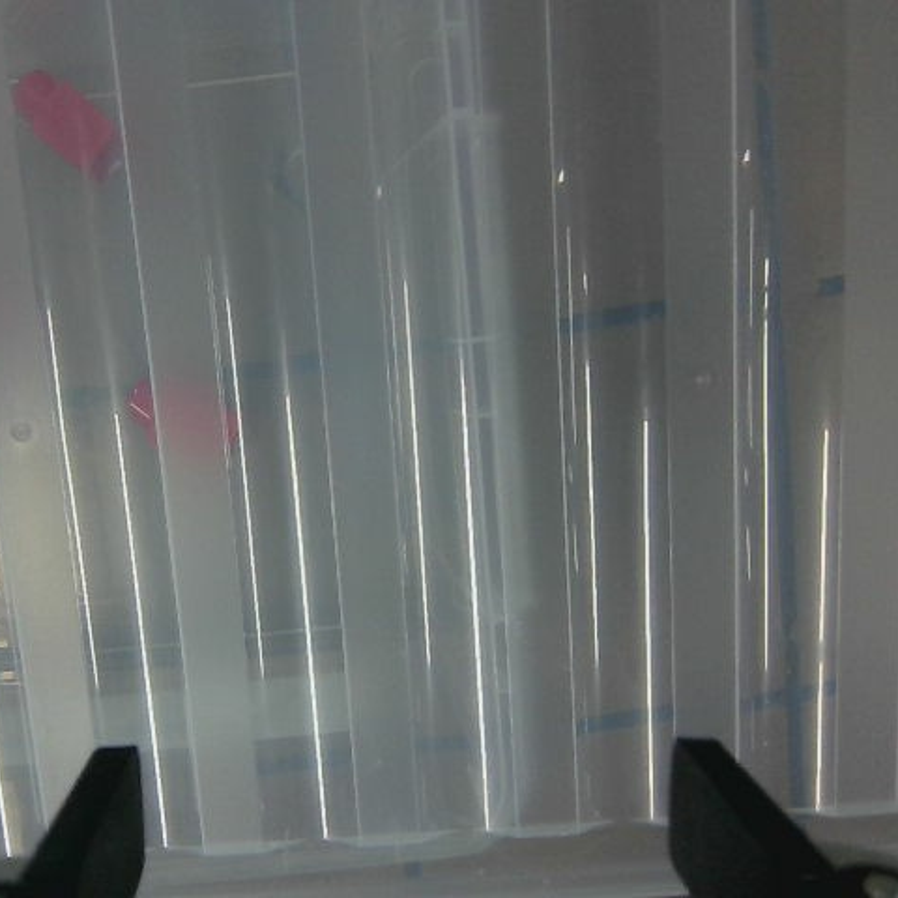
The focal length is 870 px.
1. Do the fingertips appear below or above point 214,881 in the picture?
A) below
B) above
B) above
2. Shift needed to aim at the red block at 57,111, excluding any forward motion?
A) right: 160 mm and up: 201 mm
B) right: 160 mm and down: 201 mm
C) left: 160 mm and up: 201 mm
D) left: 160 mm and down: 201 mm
C) left: 160 mm and up: 201 mm
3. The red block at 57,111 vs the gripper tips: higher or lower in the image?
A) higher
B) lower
A) higher
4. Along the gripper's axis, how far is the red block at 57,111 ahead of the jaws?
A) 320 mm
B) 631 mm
A) 320 mm
